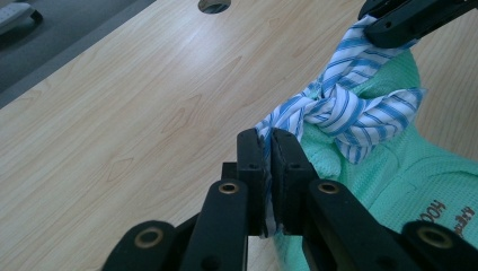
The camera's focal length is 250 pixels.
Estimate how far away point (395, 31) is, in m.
0.119
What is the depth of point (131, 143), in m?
0.253
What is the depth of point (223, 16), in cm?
33.8
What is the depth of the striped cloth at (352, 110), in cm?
11.4
